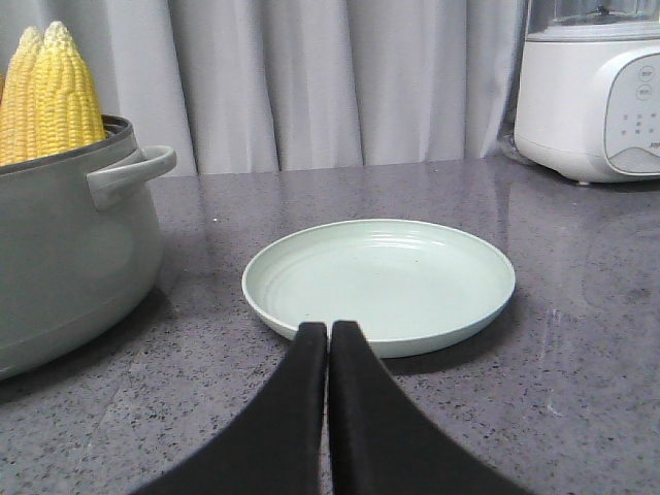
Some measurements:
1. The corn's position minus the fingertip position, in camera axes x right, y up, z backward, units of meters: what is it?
[-0.187, 0.110, -0.256]
